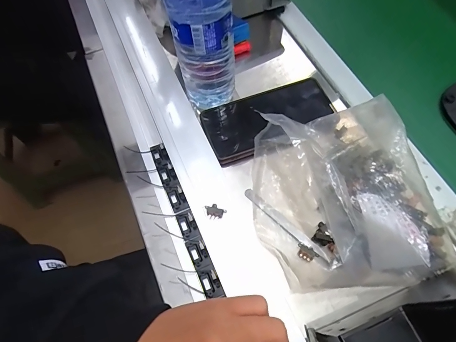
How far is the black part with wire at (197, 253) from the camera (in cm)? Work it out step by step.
Endpoints: (192, 239), (204, 268)
Actual span: about 3.0 cm
Span in pixels = sqrt((204 - 192)^2 + (268 - 239)^2) = 31 px
Focal length: about 300 px
Depth = focal length * actual span / span in pixels = 300 * 3.0 / 31 = 29.0 cm
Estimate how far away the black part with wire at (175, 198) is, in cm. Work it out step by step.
Endpoints: (172, 187), (182, 211)
Actual span: about 2.7 cm
Span in pixels = sqrt((182 - 172)^2 + (211 - 187)^2) = 26 px
Depth = focal length * actual span / span in pixels = 300 * 2.7 / 26 = 31.2 cm
